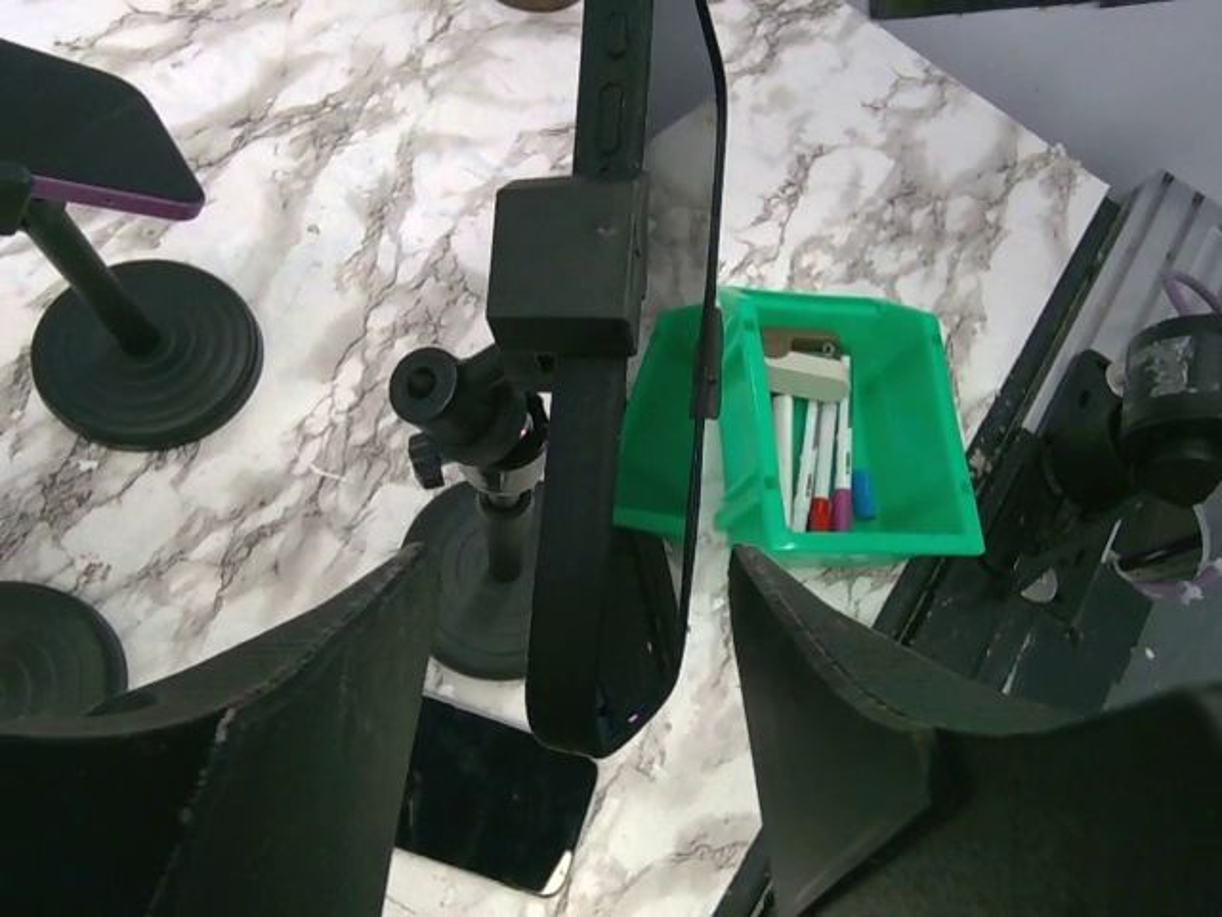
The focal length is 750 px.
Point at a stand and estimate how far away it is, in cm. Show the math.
Pixel: (146, 354)
Opposite edges: (75, 431), (156, 262)
Span in the image = √((156 − 75)² + (431 − 262)²) = 187 px
Actual span ≈ 10.5 cm
Distance = focal length × actual span / span in the image = 750 × 10.5 / 187 = 42.1 cm
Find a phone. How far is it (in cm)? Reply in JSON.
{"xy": [493, 810], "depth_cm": 36.5}
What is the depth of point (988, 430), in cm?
50.8
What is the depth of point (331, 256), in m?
0.457
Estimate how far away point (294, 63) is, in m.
0.499
